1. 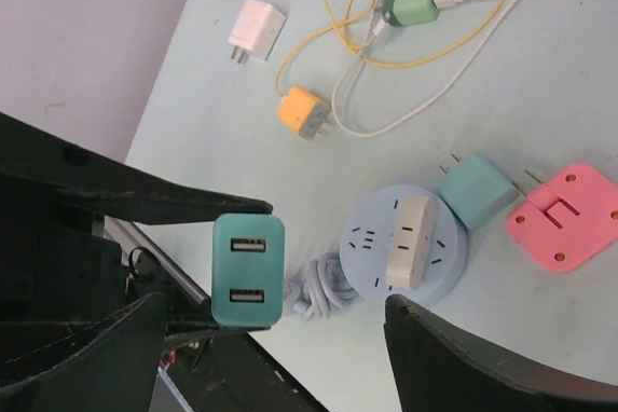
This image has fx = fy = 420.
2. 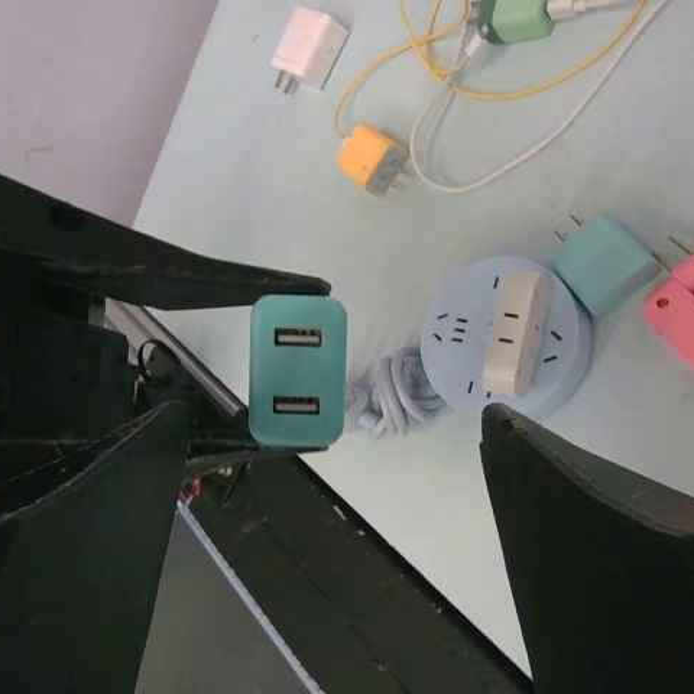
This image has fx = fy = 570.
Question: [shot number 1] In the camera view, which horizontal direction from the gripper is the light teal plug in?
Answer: right

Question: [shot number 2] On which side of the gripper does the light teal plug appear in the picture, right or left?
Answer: right

